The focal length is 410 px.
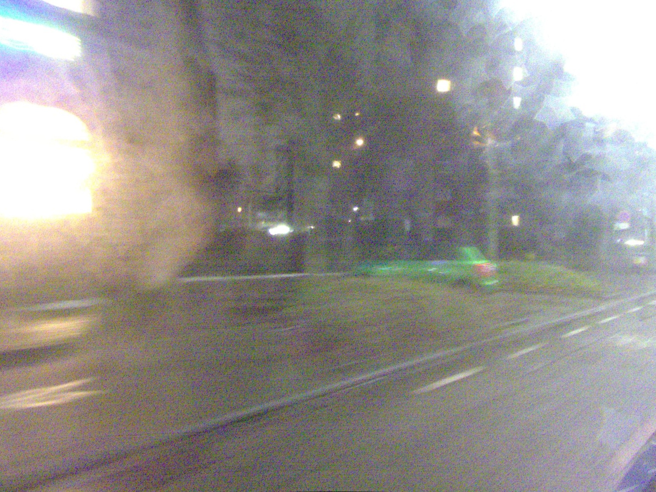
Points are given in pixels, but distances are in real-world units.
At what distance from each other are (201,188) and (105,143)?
14.1 meters

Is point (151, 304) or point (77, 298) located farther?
point (151, 304)

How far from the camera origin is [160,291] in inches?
383

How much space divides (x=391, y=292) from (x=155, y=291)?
19.5ft

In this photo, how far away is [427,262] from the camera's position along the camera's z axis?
9931 mm

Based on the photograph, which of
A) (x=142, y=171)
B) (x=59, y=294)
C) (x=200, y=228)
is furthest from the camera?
(x=200, y=228)

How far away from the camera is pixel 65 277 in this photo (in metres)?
7.54

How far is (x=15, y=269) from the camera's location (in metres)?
7.91

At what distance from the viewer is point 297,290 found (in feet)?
27.9

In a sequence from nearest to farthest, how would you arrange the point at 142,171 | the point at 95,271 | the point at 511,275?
the point at 95,271, the point at 142,171, the point at 511,275

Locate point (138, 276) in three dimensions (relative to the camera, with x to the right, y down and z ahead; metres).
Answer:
(-4.25, 0.66, 9.29)

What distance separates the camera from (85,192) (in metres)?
8.70

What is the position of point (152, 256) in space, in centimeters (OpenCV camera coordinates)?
(-432, 23, 1018)

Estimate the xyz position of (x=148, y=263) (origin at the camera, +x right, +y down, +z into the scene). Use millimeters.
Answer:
(-4237, 405, 9760)

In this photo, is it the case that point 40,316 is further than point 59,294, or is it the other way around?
point 59,294

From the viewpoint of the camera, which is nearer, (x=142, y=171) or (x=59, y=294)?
(x=59, y=294)

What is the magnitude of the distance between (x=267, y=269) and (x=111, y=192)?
6193 millimetres

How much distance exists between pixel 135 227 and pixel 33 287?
2962 mm

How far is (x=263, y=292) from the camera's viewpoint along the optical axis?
9.94 meters

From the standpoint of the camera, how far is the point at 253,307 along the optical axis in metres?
8.12

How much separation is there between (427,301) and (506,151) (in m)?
31.5

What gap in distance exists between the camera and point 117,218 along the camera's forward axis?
9.06 m

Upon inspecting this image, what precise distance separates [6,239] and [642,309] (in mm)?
13500
